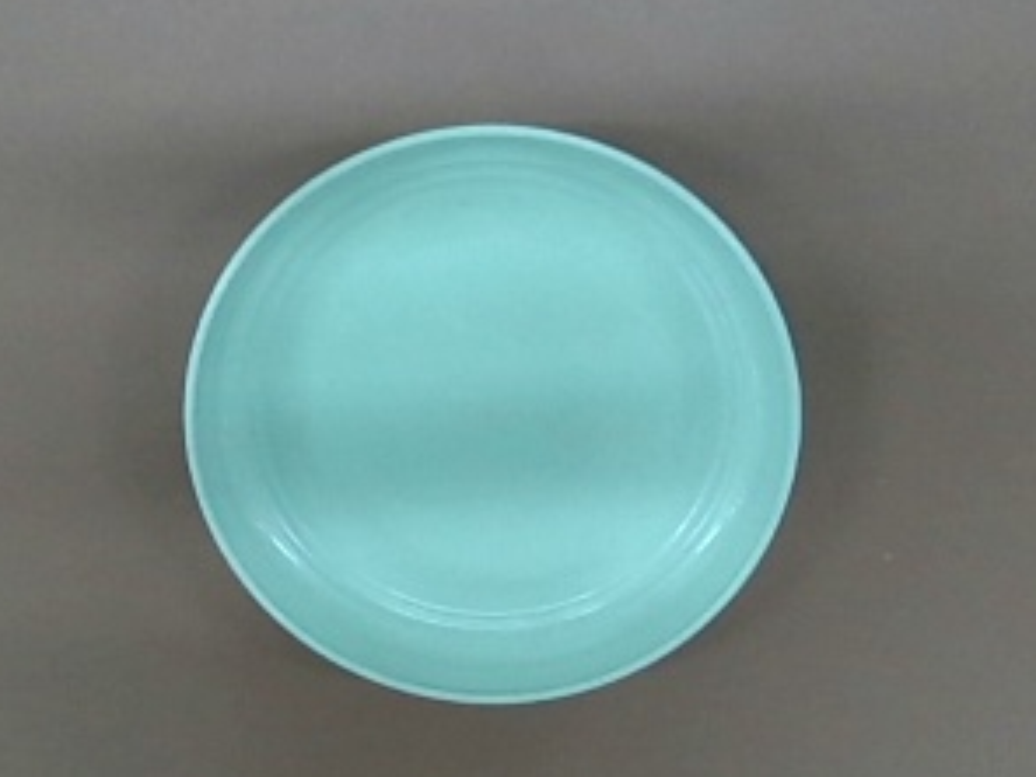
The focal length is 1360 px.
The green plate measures 196 mm across.
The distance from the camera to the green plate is 456 mm.
